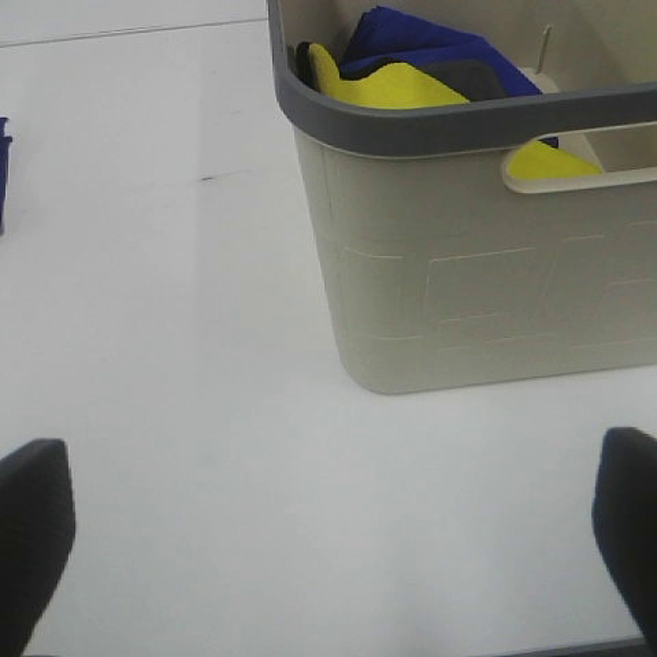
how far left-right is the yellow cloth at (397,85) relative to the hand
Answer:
right 0.059 m
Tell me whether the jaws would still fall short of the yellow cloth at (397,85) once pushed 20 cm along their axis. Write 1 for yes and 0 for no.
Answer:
1
